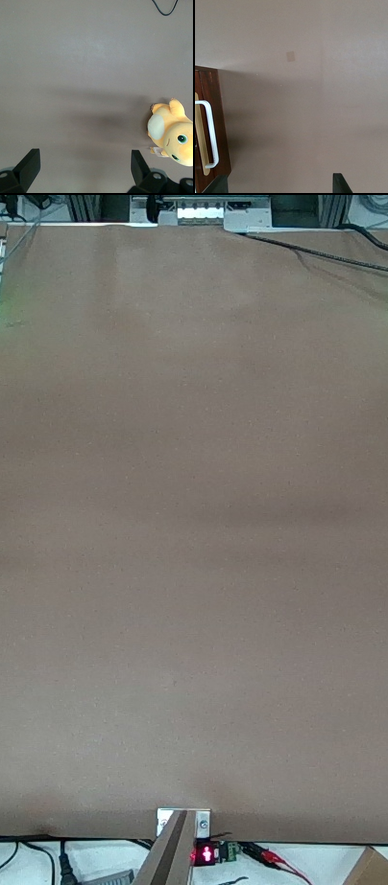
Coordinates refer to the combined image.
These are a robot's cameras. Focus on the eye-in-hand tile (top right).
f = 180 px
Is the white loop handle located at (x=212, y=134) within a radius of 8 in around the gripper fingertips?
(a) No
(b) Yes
a
